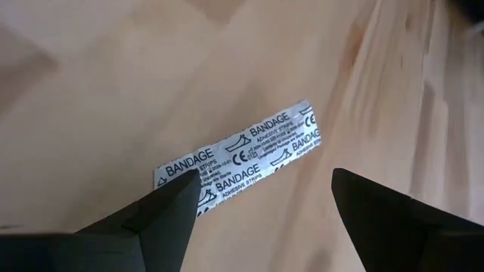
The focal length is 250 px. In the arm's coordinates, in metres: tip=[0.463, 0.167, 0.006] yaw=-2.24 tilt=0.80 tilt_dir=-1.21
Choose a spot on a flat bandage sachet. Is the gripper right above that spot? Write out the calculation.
Flat bandage sachet: at (241, 153)
Where the gripper would land: (259, 179)
Offset right in the image ≈ -0.010 m
Offset up in the image ≈ 0.011 m
Image right, in the arm's axes = (cos(yaw), sin(yaw)) = (cos(-2.24), sin(-2.24)) = (-0.620, -0.784)
Image up, in the arm's axes = (-sin(yaw), cos(yaw)) = (0.784, -0.620)
Move = offset right × image right + offset up × image up = -0.010 × (-0.620, -0.784) + 0.011 × (0.784, -0.620) = (0.015, 0.001) m
Goal = tip + move = (0.463, 0.167) + (0.015, 0.001) = (0.478, 0.168) m
Distance to move = √(0.015² + 0.001²) = 0.015 m
Lined up (within 0.02 m)? 0.015 < 0.02, so yes
